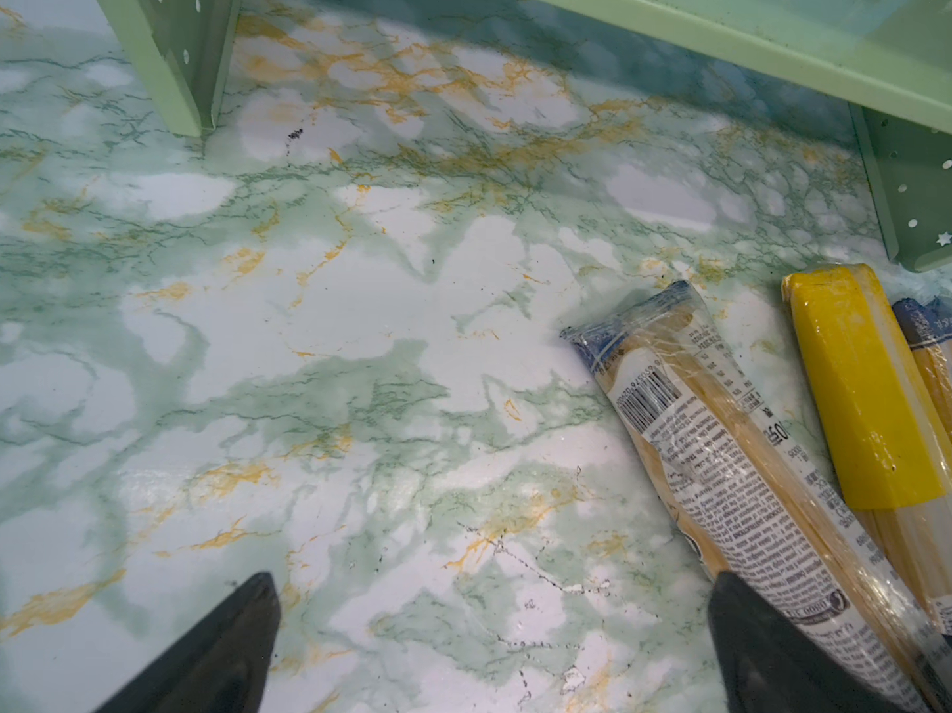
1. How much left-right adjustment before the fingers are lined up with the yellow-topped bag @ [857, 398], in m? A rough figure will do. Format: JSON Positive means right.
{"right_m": 0.22}
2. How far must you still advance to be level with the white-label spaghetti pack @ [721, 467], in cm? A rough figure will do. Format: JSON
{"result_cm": 9}
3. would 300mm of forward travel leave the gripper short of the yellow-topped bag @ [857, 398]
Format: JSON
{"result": false}
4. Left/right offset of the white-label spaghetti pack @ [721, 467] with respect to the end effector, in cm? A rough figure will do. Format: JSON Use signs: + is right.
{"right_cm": 10}
